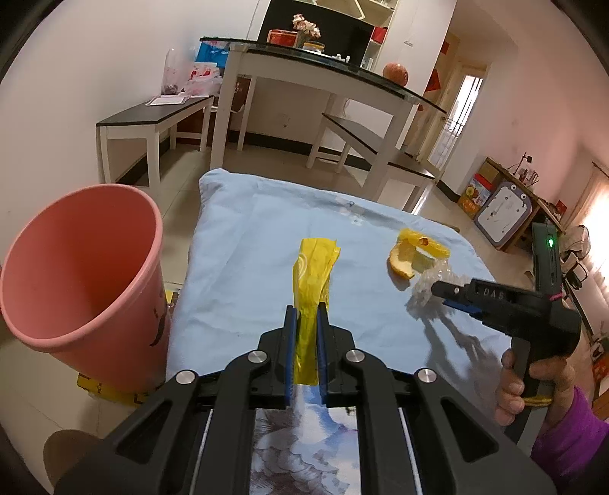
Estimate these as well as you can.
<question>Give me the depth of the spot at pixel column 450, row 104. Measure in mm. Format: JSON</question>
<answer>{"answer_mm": 2479}</answer>
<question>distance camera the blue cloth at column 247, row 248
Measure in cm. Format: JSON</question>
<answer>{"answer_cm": 25.3}</answer>
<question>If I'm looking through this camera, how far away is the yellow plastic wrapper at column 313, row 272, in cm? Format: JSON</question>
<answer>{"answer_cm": 13.9}</answer>
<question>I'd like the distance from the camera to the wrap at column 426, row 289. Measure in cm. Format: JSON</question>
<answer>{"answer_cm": 25.3}</answer>
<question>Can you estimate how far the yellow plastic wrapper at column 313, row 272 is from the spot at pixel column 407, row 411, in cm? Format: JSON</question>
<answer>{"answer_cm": 9.4}</answer>
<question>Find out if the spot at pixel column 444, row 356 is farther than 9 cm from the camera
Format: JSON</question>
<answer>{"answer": true}</answer>
